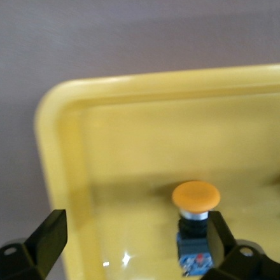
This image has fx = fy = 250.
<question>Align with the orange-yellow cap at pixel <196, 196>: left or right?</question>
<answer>Confirmed: right.</answer>
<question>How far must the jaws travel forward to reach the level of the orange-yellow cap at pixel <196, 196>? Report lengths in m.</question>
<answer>Roughly 0.040 meters ahead of the tips.</answer>
